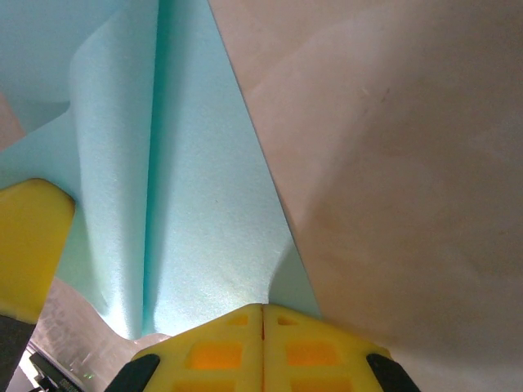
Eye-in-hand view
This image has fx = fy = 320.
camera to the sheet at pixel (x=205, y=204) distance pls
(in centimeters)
8.5

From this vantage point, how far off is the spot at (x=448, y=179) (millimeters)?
50

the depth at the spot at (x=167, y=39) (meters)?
0.066

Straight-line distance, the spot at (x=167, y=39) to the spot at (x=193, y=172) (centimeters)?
3.1

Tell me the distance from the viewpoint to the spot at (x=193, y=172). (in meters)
0.081

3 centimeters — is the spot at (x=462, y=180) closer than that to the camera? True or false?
False.

